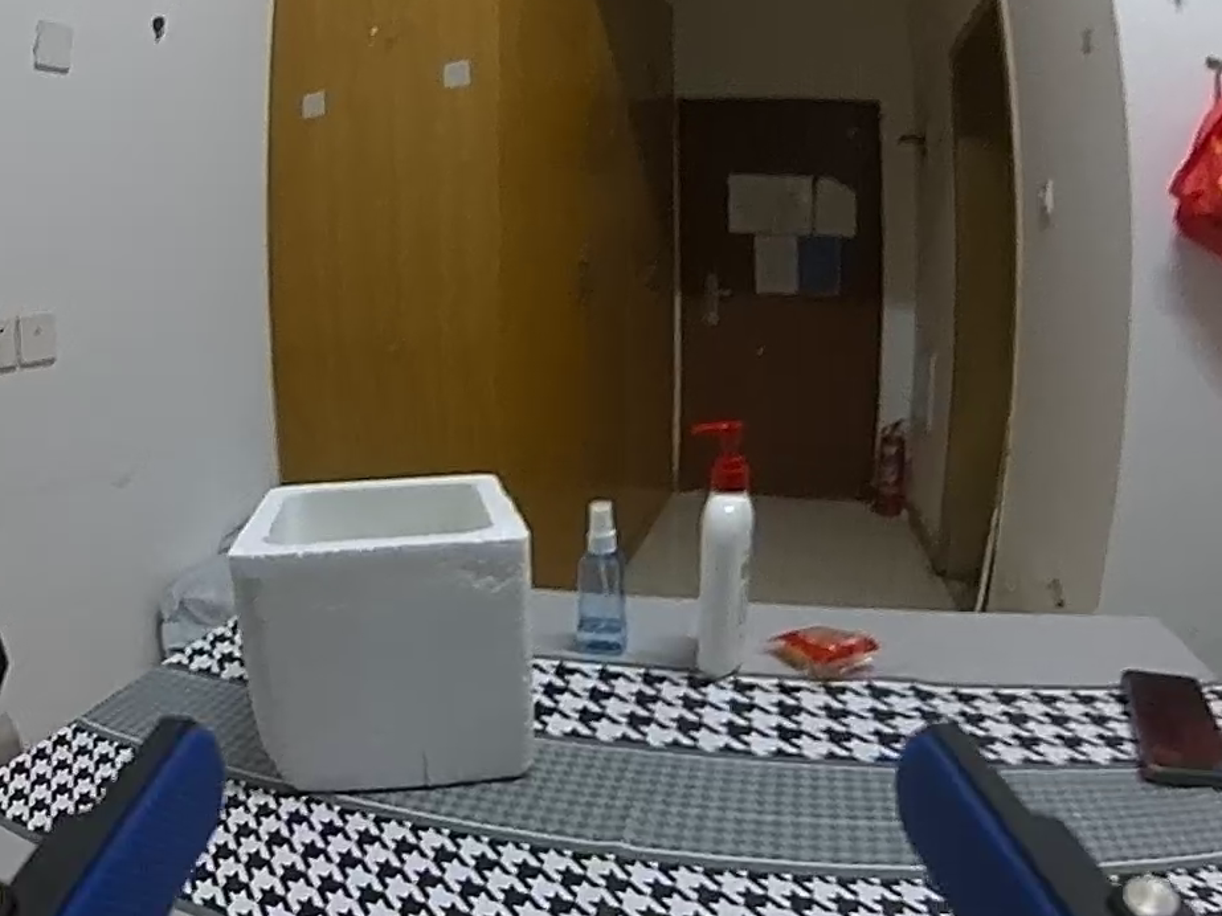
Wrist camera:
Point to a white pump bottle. [724, 556]
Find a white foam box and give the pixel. [384, 632]
